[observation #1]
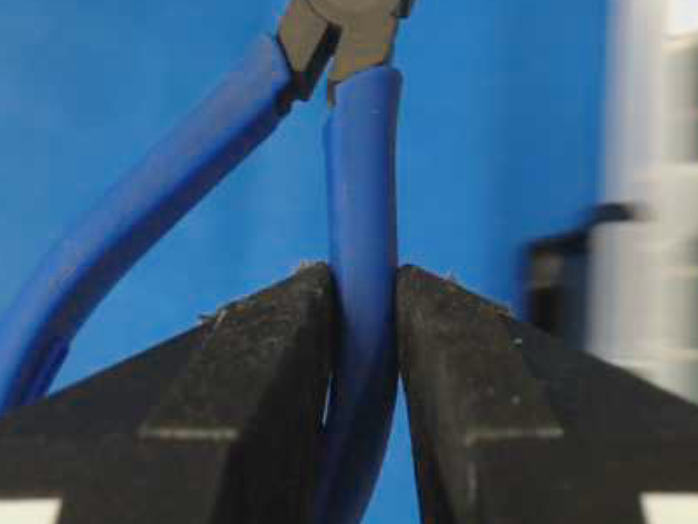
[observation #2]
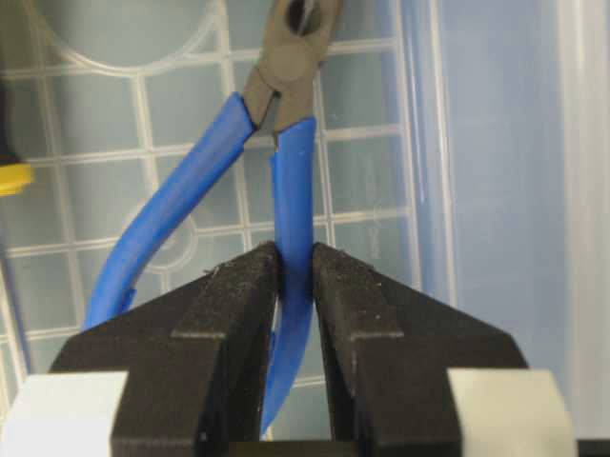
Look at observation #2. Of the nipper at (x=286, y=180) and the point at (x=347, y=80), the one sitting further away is the point at (x=347, y=80).
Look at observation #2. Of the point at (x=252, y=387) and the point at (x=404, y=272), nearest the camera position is the point at (x=252, y=387).
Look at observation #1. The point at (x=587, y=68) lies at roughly 34.1 cm from the camera.
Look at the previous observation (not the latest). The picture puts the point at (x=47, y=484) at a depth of 8.2 cm.
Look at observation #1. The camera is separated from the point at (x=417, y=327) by 12.5 cm.
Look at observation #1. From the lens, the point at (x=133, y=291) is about 33.6 cm away.
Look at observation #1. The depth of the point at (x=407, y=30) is 35.0 cm.
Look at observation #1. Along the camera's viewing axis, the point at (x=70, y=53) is 35.6 cm out.
